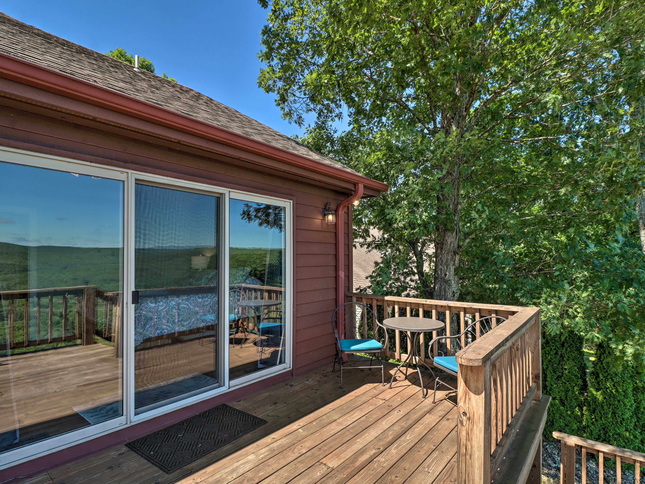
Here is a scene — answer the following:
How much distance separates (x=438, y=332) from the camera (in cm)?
634

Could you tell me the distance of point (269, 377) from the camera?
140 inches

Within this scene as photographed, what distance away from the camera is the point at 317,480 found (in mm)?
2023

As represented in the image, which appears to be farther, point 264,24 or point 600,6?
point 264,24

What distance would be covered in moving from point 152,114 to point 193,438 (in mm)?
2481

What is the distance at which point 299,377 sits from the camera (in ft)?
12.4

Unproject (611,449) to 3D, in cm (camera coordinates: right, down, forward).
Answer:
(355, 254, 374)

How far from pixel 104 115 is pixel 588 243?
20.9 feet

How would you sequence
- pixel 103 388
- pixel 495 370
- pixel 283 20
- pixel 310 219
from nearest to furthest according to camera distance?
pixel 495 370 < pixel 103 388 < pixel 310 219 < pixel 283 20

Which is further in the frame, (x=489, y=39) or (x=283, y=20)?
(x=283, y=20)

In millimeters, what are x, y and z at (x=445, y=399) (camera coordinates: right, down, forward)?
(1256, 1603, 3182)

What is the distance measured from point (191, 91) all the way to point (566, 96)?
17.3ft

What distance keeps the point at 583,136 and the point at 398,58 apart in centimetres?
342

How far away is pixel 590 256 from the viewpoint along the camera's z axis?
4.99 m

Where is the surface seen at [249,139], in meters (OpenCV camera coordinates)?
(-0.66, -0.93, 2.93)

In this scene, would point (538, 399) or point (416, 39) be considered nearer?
point (538, 399)

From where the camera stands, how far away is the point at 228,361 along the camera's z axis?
3.17 m

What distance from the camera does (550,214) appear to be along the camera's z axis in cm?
547

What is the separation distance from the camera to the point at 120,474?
2.13 meters

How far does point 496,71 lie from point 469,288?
4144mm

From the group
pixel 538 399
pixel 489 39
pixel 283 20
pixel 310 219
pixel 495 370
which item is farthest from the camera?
pixel 283 20

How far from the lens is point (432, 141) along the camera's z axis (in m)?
5.18

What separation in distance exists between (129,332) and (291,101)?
25.8ft
